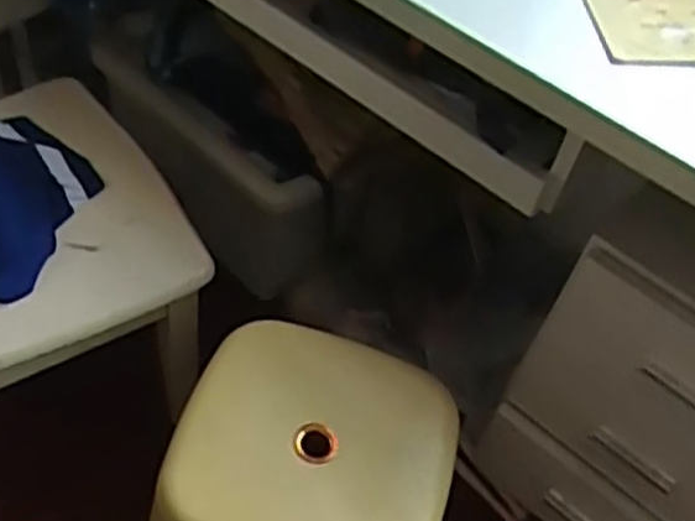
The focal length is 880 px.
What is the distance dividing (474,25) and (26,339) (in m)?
0.712

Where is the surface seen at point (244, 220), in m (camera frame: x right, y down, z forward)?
(-0.172, -0.065, 1.449)

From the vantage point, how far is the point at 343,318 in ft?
5.314

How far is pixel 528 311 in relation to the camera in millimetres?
1477

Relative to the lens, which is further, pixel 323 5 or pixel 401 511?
pixel 323 5

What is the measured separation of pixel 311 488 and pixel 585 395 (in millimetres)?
399

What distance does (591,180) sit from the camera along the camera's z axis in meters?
1.342

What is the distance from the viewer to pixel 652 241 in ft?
3.650

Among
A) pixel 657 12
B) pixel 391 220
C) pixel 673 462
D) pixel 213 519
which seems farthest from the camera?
pixel 391 220

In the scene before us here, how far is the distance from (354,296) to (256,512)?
0.711 metres

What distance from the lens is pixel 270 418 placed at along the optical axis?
96.6 cm

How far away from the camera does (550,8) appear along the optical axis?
3.908 feet

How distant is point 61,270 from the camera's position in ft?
3.572

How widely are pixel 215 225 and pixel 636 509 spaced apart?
0.763 meters

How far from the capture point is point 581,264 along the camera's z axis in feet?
3.422

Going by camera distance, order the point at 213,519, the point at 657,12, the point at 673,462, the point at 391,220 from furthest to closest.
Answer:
the point at 391,220 → the point at 673,462 → the point at 657,12 → the point at 213,519

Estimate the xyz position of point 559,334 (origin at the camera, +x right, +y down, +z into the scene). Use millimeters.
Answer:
(262, 92, 1119)

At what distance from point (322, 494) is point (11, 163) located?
61.8cm

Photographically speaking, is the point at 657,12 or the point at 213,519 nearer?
the point at 213,519

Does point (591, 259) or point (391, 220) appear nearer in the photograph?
point (591, 259)

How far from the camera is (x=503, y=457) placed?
1340 millimetres

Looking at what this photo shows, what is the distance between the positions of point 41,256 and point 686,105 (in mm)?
981

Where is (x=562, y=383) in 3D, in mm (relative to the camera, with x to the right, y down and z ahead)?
(274, 158, 1157)
